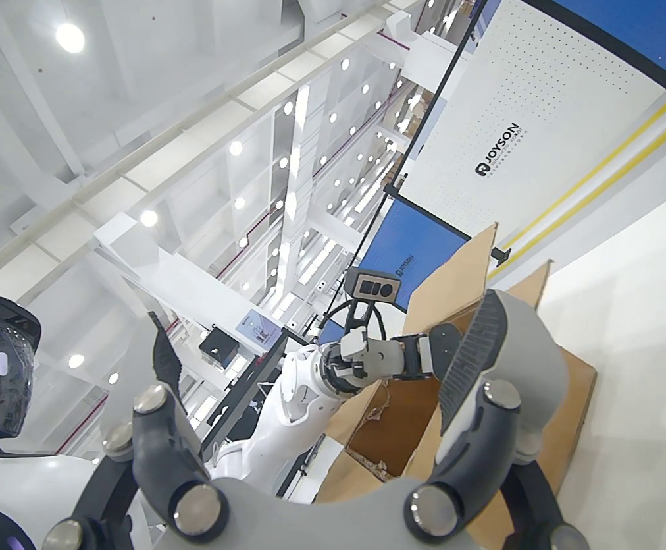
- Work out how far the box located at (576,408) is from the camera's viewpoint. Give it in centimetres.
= 35.1
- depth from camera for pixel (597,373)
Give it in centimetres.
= 36.8
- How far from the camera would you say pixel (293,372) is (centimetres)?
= 45.6
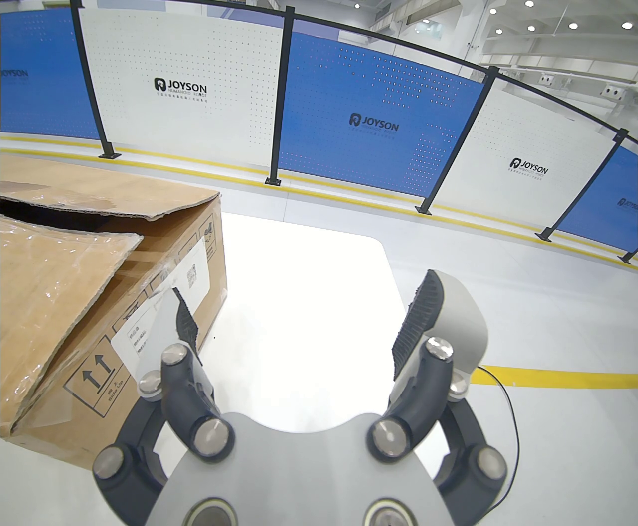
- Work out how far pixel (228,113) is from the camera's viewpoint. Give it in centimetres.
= 188.7
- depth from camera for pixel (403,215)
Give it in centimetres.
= 222.3
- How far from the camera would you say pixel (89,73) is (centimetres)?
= 165.2
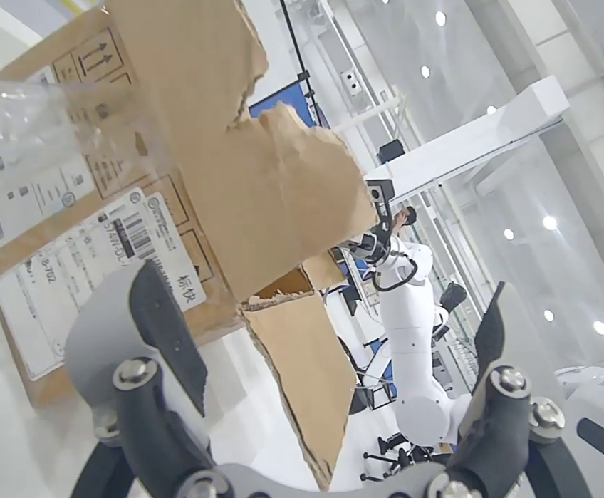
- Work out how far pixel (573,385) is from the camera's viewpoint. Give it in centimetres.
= 44.9
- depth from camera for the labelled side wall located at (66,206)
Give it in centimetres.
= 21.9
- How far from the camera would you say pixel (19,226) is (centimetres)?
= 22.6
